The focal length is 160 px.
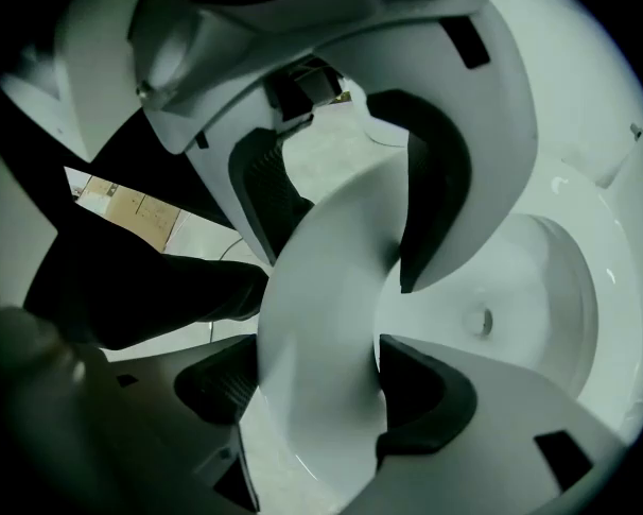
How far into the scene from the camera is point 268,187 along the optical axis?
72 millimetres

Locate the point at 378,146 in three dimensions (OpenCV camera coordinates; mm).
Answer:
(281, -554, 680)

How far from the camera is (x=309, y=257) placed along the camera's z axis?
79mm

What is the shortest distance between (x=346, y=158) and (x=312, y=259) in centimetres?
78.5

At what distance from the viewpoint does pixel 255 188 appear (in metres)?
0.064

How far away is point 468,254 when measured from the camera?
0.051 meters

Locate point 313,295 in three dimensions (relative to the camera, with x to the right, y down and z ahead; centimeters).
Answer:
(-0.4, 1.8, 7.4)

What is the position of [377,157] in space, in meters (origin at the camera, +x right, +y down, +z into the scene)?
(0.257, -0.461, 0.650)

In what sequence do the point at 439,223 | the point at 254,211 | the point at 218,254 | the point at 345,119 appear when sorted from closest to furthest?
the point at 439,223 < the point at 254,211 < the point at 218,254 < the point at 345,119

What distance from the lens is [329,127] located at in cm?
82.7

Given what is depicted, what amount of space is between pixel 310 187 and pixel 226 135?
0.692 meters

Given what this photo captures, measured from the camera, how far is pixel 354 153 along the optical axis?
0.693 meters

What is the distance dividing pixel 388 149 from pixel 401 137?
0.119 meters

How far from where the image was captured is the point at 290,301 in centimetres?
7.4

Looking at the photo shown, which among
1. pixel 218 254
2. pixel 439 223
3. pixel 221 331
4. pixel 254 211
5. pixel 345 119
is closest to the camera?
pixel 439 223

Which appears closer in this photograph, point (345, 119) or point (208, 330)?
point (208, 330)

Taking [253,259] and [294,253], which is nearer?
[294,253]

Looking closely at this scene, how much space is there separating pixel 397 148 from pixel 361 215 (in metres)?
0.835

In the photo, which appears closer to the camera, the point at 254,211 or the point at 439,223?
the point at 439,223

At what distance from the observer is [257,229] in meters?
0.079

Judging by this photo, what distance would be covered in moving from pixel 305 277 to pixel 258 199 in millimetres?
43

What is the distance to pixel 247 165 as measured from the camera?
51mm
